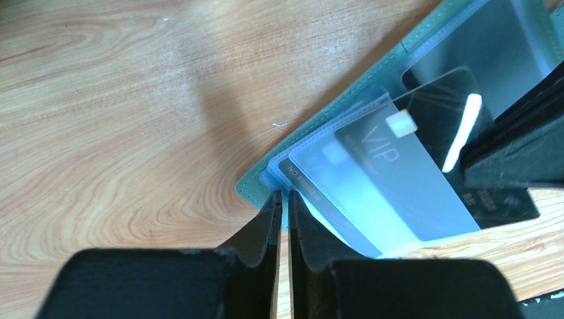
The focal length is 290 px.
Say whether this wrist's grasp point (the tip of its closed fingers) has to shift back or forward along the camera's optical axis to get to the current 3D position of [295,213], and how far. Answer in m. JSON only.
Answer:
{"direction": "back", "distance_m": 0.041}

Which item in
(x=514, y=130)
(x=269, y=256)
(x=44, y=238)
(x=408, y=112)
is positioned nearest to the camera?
(x=269, y=256)

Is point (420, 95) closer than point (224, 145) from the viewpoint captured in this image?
Yes

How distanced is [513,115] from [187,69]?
12.6 cm

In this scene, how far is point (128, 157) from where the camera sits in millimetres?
133

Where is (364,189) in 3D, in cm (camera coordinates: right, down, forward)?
(3.9, 1.4, 14.4)

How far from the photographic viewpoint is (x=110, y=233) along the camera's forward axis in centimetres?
14.9

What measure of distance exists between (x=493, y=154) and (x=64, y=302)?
0.121 metres

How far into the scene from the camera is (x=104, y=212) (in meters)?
0.144

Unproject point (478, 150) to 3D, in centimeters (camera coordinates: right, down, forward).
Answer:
(7.3, -0.5, 10.8)

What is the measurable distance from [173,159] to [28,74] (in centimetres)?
6.4

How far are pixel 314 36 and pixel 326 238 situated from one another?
0.085 m

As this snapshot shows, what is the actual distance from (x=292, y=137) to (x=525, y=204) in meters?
0.103

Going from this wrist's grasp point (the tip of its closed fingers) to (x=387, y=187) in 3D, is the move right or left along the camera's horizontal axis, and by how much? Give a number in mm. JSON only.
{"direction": "right", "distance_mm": 50}

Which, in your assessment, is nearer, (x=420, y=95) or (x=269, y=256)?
(x=269, y=256)

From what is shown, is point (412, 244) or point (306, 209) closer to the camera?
point (306, 209)

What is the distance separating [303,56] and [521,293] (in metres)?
0.255

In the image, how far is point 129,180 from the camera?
13.8 cm

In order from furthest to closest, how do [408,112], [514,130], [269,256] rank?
[408,112] → [514,130] → [269,256]

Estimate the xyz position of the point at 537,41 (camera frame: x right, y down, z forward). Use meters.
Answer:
(0.111, -0.054, 0.127)

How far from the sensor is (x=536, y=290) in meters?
0.228

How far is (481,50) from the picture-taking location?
12.6cm

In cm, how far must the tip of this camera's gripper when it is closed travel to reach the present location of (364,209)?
4.3

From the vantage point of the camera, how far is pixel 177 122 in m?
0.130

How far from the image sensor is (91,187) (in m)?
0.137

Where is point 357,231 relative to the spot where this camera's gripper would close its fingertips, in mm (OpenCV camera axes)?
(41, 21, 11)

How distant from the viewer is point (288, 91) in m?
0.131
